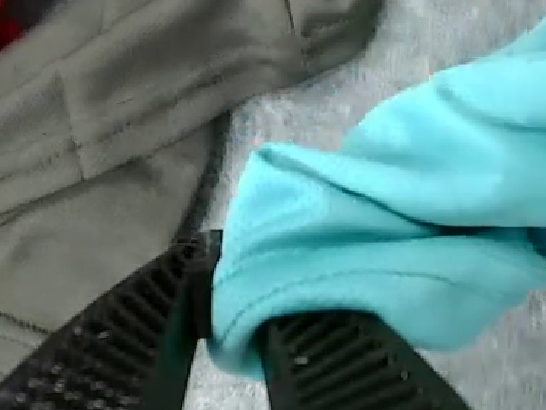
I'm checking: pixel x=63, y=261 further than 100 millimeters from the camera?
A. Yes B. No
A.
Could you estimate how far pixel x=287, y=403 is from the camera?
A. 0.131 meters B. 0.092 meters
B.
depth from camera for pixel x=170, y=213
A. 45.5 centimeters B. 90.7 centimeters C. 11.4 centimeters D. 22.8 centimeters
D.
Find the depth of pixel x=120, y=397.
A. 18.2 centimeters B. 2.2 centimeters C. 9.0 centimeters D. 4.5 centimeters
C.
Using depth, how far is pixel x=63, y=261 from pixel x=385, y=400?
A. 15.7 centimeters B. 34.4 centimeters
A.
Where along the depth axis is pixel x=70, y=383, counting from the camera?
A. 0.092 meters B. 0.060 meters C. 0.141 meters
A.
